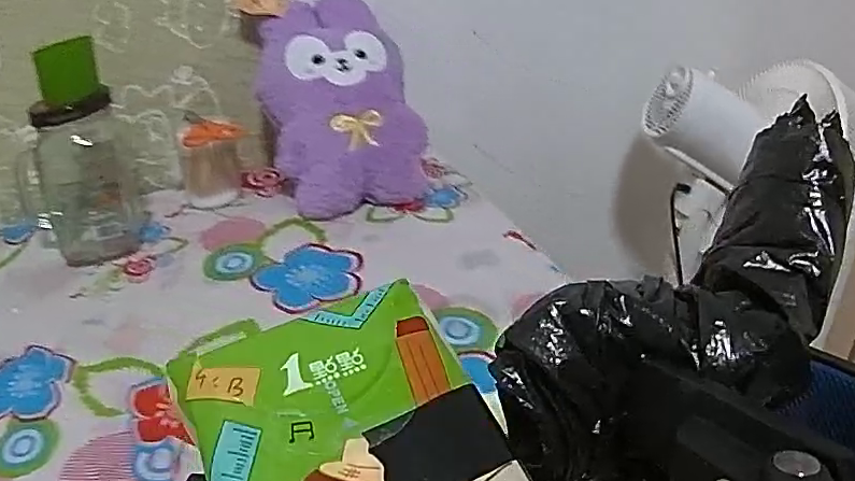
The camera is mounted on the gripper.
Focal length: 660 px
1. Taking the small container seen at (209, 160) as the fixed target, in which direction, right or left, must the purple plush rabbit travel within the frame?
left
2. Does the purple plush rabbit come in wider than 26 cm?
no
